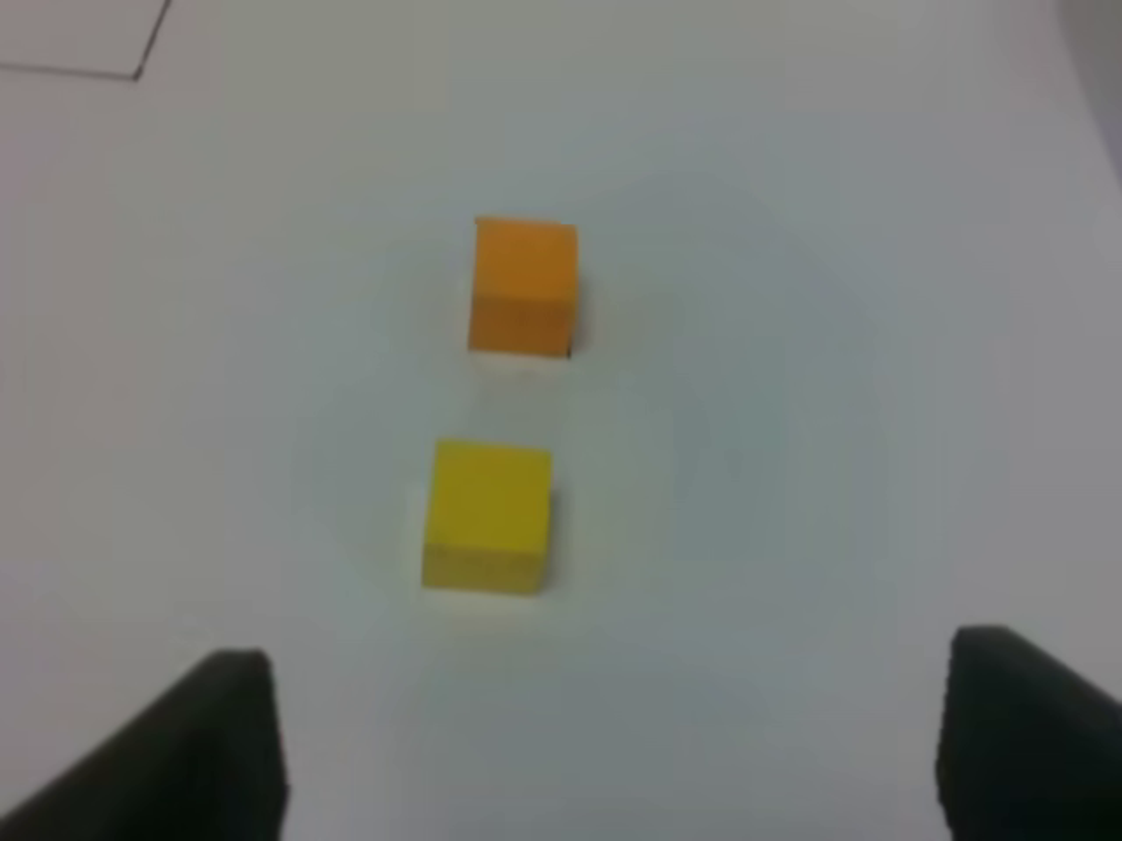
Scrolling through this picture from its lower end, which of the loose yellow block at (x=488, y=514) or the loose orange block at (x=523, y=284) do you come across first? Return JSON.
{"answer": "the loose yellow block"}
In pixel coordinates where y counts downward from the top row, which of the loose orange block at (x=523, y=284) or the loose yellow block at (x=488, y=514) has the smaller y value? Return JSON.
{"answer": "the loose orange block"}
